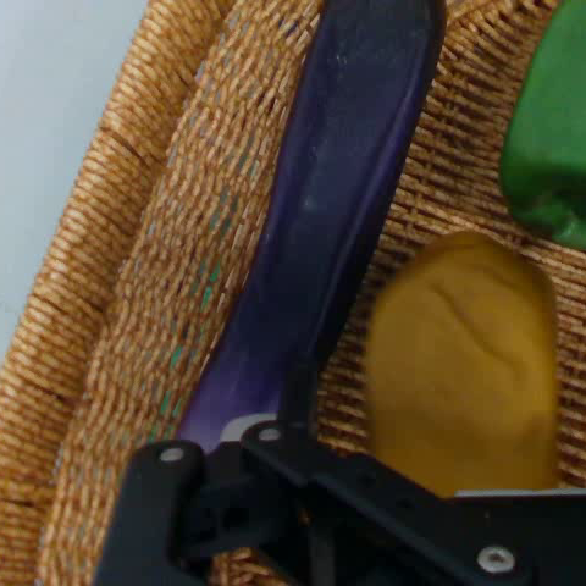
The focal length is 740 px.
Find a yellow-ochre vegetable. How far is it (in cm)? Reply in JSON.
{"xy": [466, 368], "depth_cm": 17.4}
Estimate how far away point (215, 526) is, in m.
0.128
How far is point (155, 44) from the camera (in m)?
0.190
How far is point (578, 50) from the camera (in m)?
0.175
